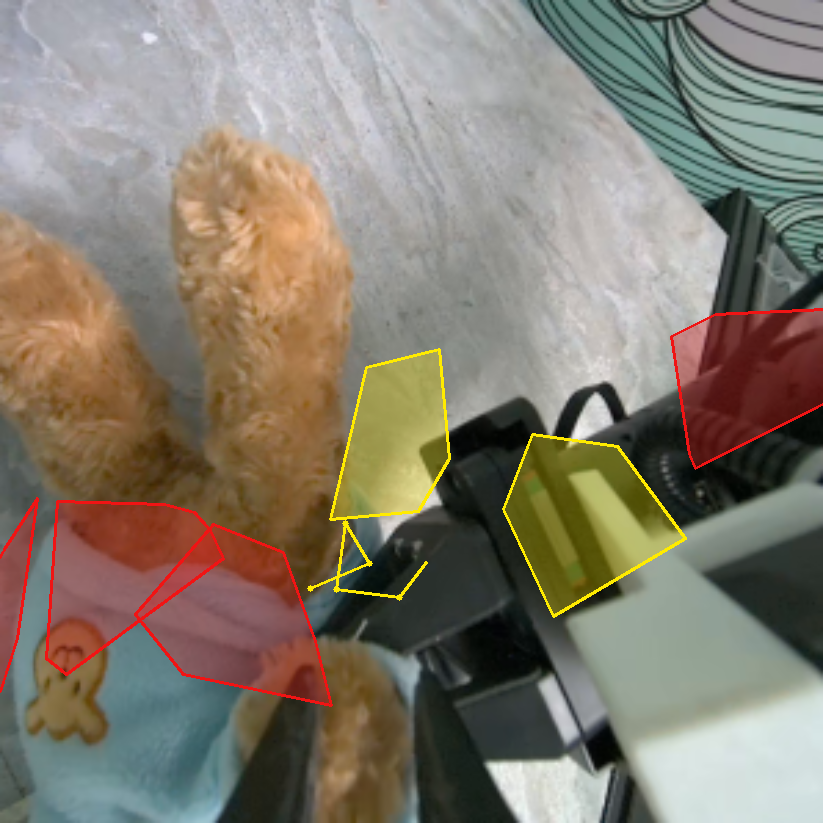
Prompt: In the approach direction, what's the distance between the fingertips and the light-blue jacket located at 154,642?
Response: 0.030 m

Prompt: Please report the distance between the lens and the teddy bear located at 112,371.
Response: 0.160 m

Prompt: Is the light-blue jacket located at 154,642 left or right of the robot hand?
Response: Left

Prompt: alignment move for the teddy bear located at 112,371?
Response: Left by 0.085 m / up by 0.031 m

